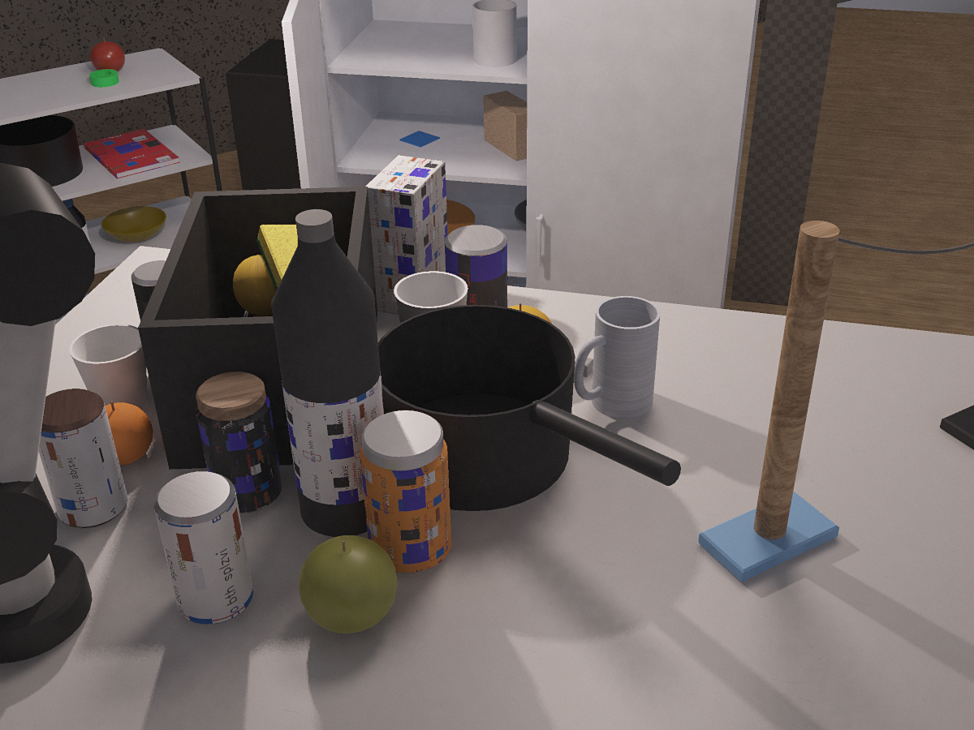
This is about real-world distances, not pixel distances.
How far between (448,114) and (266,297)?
1.299m

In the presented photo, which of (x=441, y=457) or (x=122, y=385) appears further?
(x=122, y=385)

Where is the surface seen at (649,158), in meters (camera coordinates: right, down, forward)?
(0.296, -0.375, 2.033)

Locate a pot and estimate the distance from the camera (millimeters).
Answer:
(498,379), 1222 millimeters

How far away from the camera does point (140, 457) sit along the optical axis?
1140 mm

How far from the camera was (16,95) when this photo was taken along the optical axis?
223.2cm

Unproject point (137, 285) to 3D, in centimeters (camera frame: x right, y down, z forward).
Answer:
(-37.5, -8.6, 120.0)

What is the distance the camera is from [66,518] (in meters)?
1.061

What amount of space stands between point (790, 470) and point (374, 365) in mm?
375

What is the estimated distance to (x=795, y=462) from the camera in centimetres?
97.4

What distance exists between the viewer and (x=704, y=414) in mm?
1205

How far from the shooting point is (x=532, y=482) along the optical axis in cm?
108.3

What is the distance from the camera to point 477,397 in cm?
123.1

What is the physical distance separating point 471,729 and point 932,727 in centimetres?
35.5

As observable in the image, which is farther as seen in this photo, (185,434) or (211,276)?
(211,276)

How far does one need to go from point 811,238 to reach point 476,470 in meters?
0.379

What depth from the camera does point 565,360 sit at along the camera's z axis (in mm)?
1131
